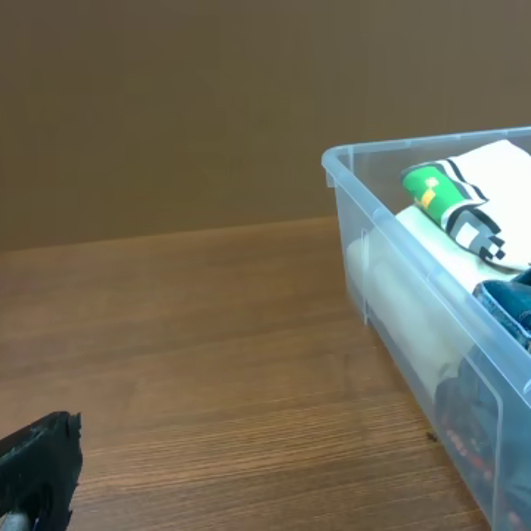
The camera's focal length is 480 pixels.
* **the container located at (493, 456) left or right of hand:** right
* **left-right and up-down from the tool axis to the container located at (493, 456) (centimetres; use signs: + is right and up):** (8, -11)
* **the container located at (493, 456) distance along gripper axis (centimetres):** 9
